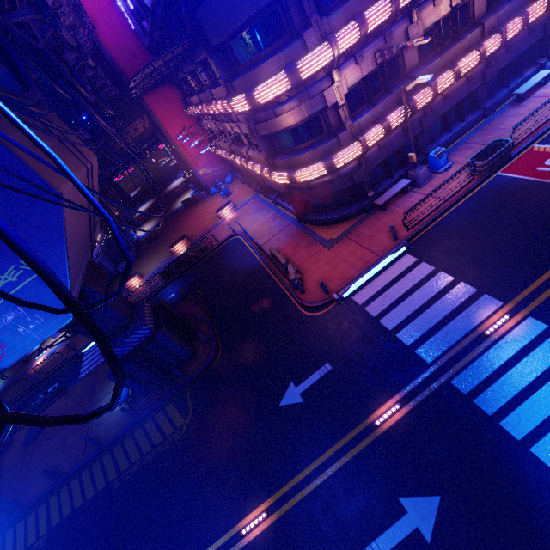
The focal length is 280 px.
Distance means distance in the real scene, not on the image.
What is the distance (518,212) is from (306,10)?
13217 millimetres

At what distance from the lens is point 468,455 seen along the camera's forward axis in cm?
841

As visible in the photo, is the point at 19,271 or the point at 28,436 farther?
the point at 28,436

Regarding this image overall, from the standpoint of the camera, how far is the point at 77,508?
14.2 meters

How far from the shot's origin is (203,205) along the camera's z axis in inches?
1390

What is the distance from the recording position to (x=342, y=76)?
1371 cm

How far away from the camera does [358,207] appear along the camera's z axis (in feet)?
58.9

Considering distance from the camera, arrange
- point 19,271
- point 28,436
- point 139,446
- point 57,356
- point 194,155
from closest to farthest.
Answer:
point 19,271 → point 139,446 → point 28,436 → point 57,356 → point 194,155

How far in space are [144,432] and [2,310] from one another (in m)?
9.65

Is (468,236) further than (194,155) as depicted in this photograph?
No

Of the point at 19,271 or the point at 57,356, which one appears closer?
the point at 19,271

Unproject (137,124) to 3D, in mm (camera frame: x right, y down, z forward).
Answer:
(-15966, -17567, 32031)

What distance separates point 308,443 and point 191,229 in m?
26.7

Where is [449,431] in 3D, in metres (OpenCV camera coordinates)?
(5.69, 5.13, 8.99)

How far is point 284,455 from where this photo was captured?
11.0m

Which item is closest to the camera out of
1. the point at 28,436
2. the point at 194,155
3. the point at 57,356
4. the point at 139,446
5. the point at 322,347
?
the point at 322,347

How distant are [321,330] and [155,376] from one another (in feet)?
34.7

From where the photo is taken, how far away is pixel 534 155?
48.3ft

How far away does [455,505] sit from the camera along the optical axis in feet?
25.8

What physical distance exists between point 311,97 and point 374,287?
10136 mm

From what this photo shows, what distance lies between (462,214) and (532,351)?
7.86 m

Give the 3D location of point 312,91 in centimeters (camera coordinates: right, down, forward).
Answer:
(186, -913, 1369)

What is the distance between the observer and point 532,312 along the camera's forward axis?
10055mm
